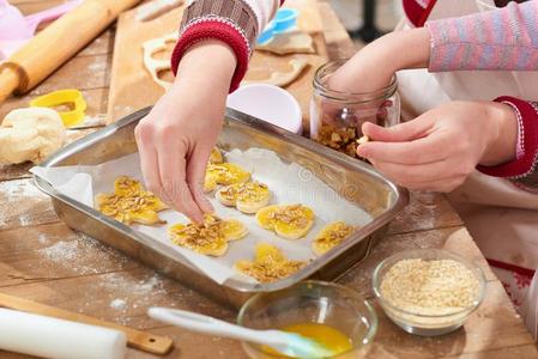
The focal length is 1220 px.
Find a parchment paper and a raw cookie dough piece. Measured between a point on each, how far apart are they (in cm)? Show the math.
Parchment paper: pixel (240, 249), depth ≈ 123.8 cm
Raw cookie dough piece: pixel (207, 235), depth ≈ 123.7 cm
Gap in the image plane ≈ 3.6 cm
Depth gap = 123.8 − 123.7 = 0.1 cm
Distance = √(gap in the image plane² + depth gap²) = √(3.6² + 0.1²) = 3.6 cm
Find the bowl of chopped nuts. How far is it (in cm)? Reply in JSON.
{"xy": [428, 290], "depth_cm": 110.6}
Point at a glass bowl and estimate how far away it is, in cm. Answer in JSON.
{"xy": [430, 318], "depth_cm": 107.1}
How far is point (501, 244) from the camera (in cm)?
134.2
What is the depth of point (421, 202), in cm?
126.9
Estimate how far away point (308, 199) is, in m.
1.30
